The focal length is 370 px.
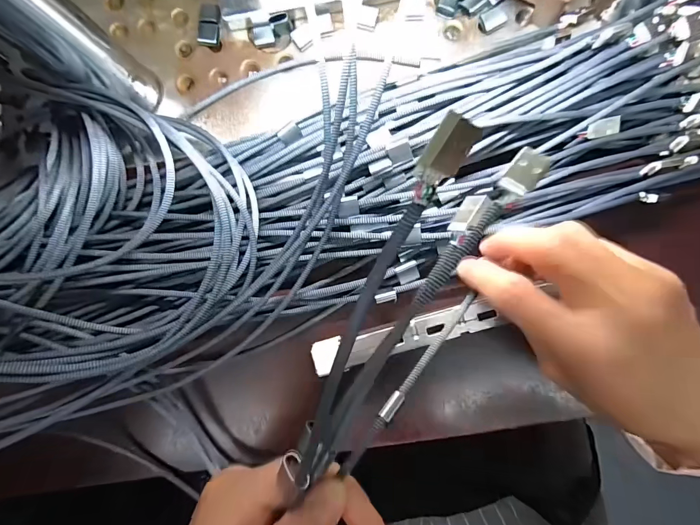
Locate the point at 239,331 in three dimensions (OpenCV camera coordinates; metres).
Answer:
(-0.073, 0.045, 0.246)

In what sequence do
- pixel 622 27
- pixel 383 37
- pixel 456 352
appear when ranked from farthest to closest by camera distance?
pixel 456 352
pixel 383 37
pixel 622 27

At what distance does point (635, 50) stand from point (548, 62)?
48mm

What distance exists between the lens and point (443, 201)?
0.25 m

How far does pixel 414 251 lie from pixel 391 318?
5.1 cm

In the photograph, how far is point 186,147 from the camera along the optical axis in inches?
8.64

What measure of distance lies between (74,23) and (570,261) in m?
0.29

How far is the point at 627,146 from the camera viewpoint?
0.25m

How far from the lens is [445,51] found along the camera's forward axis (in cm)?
26.8

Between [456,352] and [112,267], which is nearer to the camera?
[112,267]

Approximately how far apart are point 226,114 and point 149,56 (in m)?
0.08

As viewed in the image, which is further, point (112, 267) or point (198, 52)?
point (198, 52)

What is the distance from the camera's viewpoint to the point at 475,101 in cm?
23.4

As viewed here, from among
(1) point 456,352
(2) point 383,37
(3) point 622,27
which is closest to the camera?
(3) point 622,27

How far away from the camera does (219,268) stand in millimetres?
222

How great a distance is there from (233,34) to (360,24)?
0.314 ft

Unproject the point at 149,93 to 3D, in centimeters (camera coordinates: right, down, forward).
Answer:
(-14.7, -12.4, 27.3)

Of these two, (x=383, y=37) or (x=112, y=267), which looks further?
(x=383, y=37)

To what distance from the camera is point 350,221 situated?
0.809 feet

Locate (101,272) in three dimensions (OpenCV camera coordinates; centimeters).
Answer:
(-15.5, 0.6, 23.2)

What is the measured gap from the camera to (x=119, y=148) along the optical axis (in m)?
0.25

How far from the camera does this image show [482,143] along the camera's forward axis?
23.7 centimetres

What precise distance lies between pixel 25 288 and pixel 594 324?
28.8cm
